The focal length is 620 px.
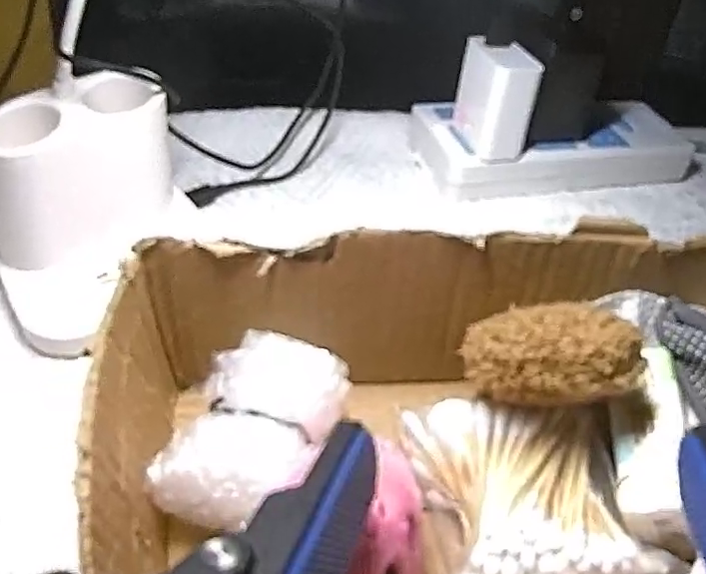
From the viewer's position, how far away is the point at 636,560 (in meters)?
0.152

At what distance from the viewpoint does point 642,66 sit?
0.453m

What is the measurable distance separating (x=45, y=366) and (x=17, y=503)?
0.061m

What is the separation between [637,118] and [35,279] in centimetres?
39.0

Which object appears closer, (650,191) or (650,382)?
(650,382)

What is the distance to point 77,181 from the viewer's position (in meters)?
0.240

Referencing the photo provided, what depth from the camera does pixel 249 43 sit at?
35.9 centimetres

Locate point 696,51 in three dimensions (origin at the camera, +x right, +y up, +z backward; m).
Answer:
(0.294, 0.215, -0.451)

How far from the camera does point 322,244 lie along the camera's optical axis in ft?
0.638

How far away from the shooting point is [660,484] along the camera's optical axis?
159mm

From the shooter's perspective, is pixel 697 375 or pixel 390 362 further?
pixel 390 362

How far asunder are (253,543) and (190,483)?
3.36 inches

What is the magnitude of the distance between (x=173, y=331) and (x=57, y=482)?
0.071 metres

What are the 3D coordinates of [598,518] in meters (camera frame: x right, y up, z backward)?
(0.070, -0.070, -0.163)

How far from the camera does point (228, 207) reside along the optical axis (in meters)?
0.317

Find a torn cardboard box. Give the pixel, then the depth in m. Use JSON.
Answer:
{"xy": [365, 296], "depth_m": 0.208}

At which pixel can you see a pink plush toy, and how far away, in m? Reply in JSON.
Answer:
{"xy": [384, 537], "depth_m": 0.131}

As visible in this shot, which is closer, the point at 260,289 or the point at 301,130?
the point at 260,289

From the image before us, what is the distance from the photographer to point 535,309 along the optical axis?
0.181 m
